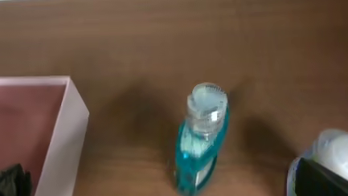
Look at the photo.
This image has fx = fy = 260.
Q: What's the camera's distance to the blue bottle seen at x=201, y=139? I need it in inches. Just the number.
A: 9.2
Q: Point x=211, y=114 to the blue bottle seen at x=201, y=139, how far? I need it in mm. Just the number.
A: 37
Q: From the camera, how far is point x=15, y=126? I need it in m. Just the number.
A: 0.397
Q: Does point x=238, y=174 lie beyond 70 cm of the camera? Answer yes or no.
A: No
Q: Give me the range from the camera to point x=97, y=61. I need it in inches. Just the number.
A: 18.5
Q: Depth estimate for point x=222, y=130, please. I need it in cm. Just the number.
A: 24.0
